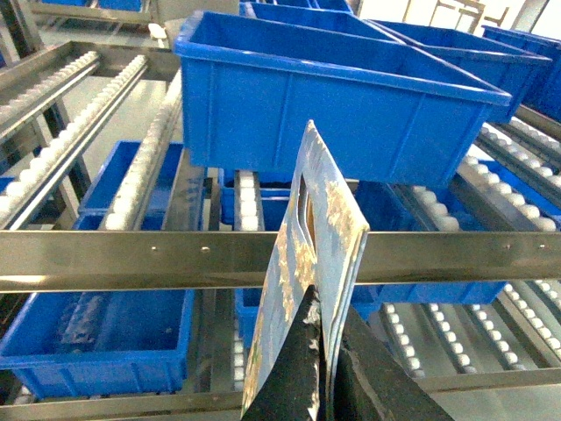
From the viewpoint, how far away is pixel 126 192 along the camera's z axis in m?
0.502

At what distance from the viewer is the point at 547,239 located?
49.8 centimetres

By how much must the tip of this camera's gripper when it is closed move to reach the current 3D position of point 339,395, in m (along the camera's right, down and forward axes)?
(0.002, 0.015, -0.025)

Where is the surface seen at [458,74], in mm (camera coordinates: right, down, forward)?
(294, -249, 616)

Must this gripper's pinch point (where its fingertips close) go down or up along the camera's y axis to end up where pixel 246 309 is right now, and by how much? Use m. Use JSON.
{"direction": "down", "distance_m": 0.184}

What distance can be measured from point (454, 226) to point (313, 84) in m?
0.309

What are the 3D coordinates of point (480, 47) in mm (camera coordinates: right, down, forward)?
(670, -599, 1241)

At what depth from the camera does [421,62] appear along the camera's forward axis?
741mm

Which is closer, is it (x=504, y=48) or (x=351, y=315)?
(x=351, y=315)

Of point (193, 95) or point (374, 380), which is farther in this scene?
point (193, 95)

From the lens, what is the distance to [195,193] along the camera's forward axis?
1.875ft

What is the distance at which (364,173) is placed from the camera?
568 millimetres

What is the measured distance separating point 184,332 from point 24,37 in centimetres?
89.3

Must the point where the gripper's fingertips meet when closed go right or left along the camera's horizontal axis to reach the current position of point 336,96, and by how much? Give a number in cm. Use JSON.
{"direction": "right", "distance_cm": 5.3}

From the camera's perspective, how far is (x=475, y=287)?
1056mm

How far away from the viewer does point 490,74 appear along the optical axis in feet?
3.561

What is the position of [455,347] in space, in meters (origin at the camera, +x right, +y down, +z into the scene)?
(0.476, 0.379, 1.016)

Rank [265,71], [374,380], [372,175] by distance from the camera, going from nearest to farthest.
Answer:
[374,380] < [265,71] < [372,175]

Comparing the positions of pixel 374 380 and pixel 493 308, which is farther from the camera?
pixel 493 308

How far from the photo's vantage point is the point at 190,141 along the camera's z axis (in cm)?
50.6

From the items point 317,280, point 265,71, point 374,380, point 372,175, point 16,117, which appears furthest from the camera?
point 16,117

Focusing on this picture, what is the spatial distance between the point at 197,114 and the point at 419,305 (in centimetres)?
98.3

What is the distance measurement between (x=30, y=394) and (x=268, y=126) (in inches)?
30.94

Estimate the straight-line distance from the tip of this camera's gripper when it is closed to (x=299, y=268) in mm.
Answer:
21

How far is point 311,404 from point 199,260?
0.383 m

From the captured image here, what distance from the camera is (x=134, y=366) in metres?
0.713

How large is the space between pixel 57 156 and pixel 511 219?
2.466ft
